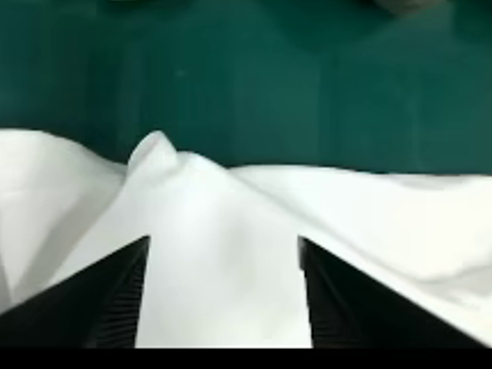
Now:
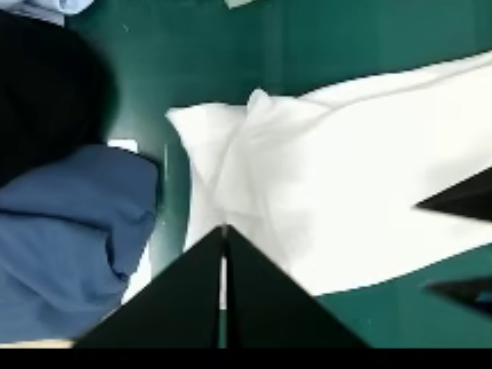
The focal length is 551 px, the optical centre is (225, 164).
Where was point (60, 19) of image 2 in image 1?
out of view
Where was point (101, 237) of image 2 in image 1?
out of view
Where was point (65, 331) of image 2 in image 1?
out of view
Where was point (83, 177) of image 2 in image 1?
out of view
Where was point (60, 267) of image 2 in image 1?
out of view
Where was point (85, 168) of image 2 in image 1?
out of view
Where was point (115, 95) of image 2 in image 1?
out of view
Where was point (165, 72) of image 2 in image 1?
out of view
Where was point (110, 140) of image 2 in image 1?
out of view
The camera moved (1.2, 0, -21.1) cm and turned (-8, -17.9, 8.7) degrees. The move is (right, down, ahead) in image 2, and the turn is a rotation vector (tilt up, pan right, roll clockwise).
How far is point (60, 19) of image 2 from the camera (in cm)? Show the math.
In image 1: out of view, so can't triangulate
Depth by eye ≈ 48.2 cm
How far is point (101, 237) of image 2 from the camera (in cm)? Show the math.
In image 1: out of view, so can't triangulate
Depth by eye ≈ 43.7 cm
